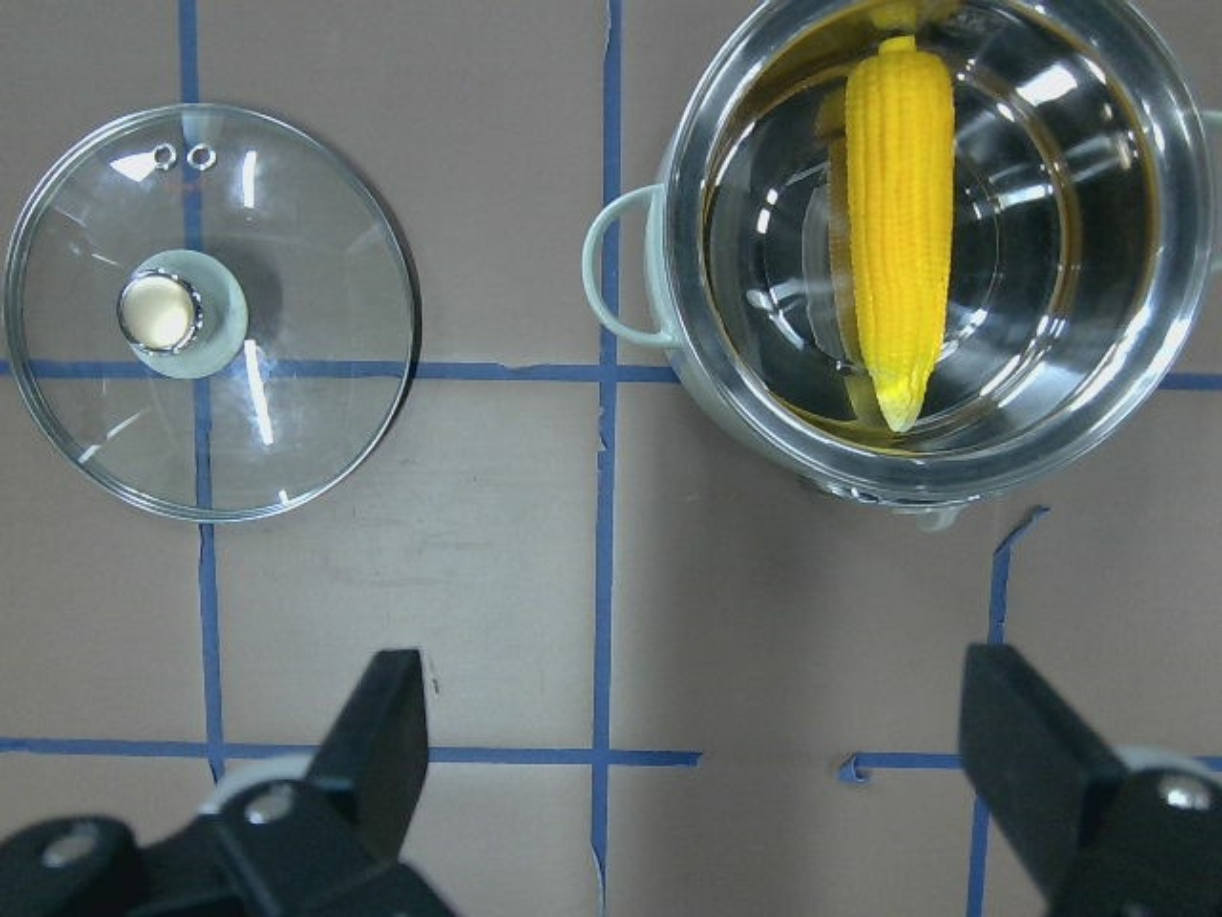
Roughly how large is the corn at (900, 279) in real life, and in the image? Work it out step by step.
Actual span ≈ 18.7 cm
Endpoints: (900, 37), (900, 430)
Span in the image = 430 - 37 = 393 px
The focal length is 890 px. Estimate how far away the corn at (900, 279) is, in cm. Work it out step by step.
Distance = focal length · actual span / span in the image = 890 · 18.7 / 393 = 42.3 cm
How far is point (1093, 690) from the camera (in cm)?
54.5
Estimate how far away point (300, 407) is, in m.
0.523
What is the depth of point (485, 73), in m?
0.500
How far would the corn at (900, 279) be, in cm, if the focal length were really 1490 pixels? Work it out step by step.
Distance = focal length · actual span / span in the image = 1490 · 18.7 / 393 = 70.9 cm
